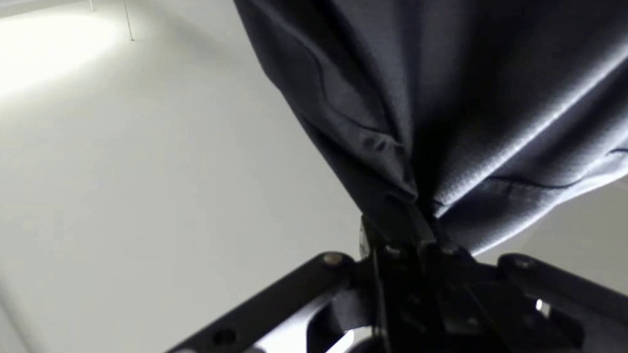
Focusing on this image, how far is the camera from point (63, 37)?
235.1 centimetres

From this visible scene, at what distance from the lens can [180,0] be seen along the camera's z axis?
2843mm

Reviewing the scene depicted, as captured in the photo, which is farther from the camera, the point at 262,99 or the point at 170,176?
the point at 262,99

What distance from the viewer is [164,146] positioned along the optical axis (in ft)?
5.951

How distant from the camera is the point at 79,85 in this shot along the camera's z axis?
2053 millimetres

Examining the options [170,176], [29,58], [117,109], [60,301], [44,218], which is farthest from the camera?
[29,58]

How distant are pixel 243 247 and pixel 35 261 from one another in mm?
648

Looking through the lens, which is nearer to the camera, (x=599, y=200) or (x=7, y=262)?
(x=599, y=200)

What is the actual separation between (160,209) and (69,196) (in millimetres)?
332

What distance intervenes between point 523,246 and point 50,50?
236.6cm

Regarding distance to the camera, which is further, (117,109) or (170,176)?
(117,109)

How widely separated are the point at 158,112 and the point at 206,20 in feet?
3.233

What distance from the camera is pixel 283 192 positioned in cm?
169.5

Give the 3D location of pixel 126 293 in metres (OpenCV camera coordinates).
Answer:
(-0.571, 0.357, 1.321)

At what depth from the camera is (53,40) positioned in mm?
2318

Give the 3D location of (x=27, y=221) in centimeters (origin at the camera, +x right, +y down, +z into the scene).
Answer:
(-97.3, 15.4, 147.0)

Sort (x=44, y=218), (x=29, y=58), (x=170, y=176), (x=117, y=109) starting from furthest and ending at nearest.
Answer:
(x=29, y=58) > (x=117, y=109) > (x=170, y=176) > (x=44, y=218)

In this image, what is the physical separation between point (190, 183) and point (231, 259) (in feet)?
1.288

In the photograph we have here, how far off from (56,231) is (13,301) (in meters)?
0.259

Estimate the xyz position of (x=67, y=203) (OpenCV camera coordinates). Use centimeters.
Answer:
(-87.8, 9.6, 154.2)

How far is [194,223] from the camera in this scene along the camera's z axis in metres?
1.536

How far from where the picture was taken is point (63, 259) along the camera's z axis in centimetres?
138.1

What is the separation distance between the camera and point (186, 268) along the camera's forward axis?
1.404 meters
